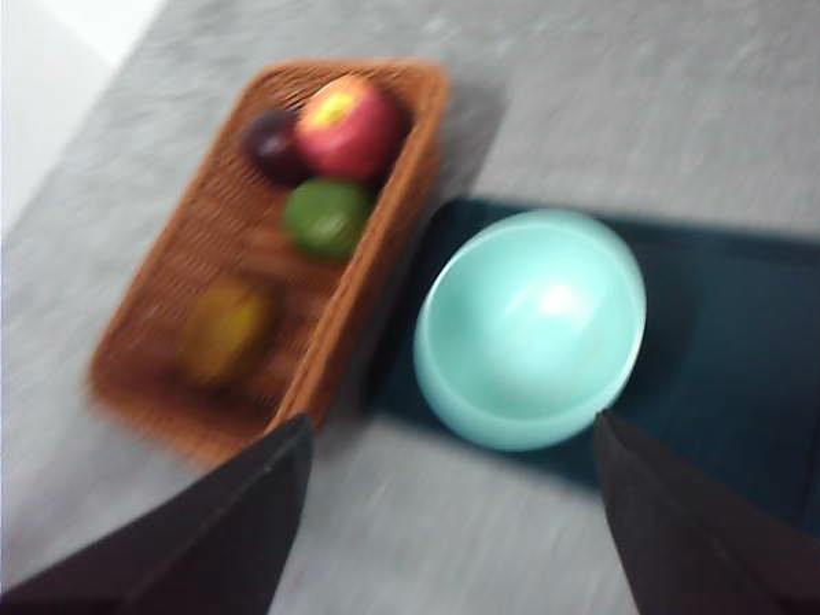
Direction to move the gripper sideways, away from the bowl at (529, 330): left.
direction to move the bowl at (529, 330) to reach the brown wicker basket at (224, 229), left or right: left
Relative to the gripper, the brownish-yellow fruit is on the left.
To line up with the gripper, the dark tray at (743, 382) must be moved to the left in this image.
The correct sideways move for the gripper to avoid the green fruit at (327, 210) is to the right.
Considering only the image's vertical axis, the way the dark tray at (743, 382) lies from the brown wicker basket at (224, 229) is down.
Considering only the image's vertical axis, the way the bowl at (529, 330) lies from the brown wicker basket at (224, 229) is down.
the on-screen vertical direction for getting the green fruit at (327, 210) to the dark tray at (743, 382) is down
